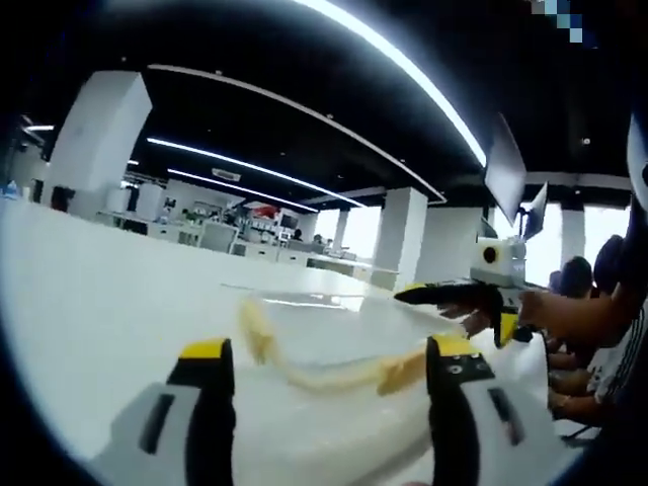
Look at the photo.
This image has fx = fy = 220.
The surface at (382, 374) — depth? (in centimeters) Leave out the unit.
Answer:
8.8
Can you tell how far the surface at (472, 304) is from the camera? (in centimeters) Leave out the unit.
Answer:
25.0
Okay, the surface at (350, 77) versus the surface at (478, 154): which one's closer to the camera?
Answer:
surface at (350, 77)
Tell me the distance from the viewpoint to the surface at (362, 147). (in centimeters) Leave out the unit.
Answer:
336.8
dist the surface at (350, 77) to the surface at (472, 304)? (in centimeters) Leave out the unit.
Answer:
252.0
